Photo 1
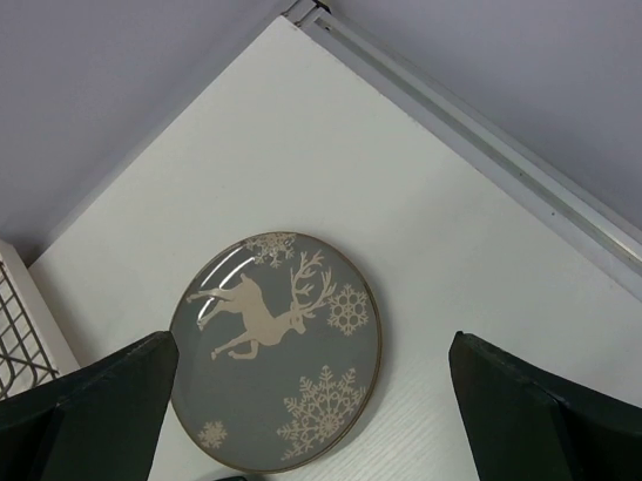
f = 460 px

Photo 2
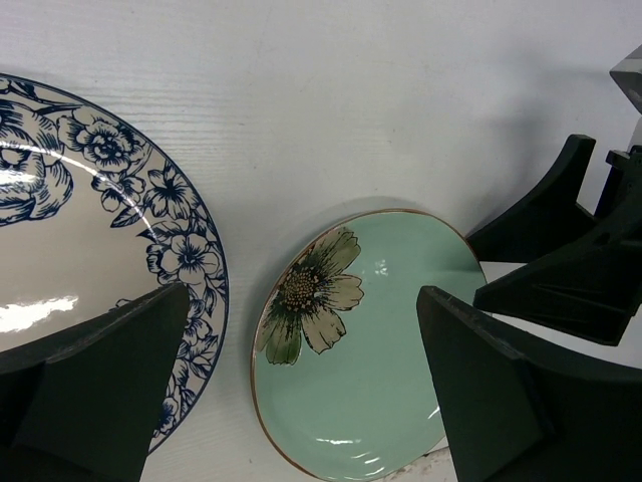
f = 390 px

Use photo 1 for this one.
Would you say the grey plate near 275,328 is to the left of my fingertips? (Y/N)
Y
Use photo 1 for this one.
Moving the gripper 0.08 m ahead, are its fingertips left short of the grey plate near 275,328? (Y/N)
Y
